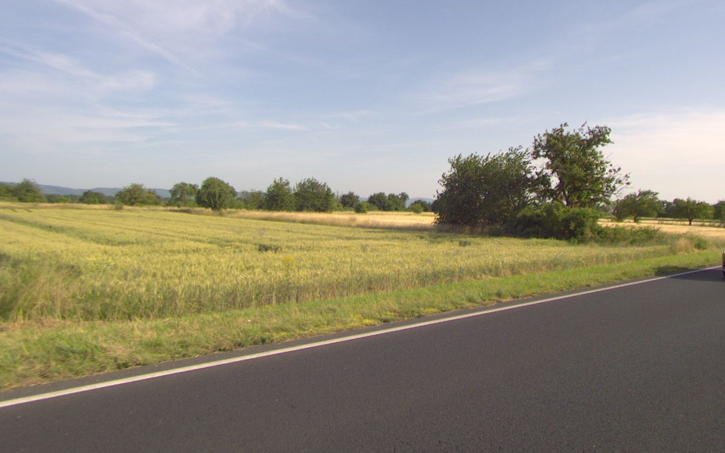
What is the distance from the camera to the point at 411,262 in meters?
15.4

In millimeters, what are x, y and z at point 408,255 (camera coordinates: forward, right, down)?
(17727, 1665, 989)

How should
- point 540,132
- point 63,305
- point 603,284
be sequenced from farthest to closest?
point 540,132
point 603,284
point 63,305

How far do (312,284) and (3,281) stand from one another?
7.26m

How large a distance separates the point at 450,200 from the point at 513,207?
6.58 meters

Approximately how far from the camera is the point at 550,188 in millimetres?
39831

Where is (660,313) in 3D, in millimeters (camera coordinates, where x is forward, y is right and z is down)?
(8142, 4903, 1372)

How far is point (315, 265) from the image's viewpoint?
13873mm

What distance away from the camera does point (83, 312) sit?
8380mm

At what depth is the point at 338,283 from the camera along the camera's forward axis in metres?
12.0

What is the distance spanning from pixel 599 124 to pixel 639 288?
28814 millimetres

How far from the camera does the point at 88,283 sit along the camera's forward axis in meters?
9.11

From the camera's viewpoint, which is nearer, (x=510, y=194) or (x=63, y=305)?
(x=63, y=305)

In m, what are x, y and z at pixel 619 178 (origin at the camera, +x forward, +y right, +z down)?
(34.38, 17.95, -3.25)

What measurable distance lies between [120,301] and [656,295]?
10.6 meters

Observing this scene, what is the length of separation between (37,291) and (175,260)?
198 inches

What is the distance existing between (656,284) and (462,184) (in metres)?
33.9

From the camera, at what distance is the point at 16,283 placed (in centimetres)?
921

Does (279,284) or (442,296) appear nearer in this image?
(442,296)

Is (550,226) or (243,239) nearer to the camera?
(243,239)

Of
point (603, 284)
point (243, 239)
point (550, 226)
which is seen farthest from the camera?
point (550, 226)

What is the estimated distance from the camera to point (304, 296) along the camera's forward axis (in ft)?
37.1

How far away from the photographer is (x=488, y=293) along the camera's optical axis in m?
9.50
